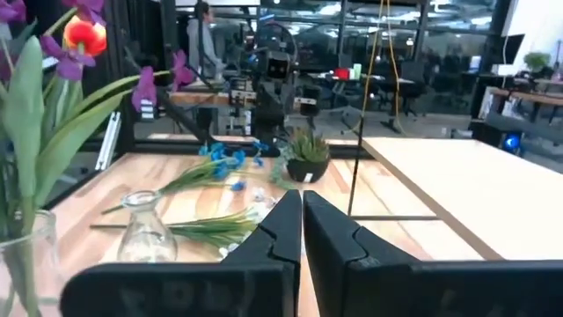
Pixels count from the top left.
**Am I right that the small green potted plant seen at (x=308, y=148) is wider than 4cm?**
yes

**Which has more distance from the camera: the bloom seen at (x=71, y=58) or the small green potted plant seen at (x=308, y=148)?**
the small green potted plant

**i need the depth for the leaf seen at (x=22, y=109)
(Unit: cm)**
approx. 18.3cm

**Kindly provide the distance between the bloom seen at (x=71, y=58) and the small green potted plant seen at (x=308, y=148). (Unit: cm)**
approx. 42.8cm

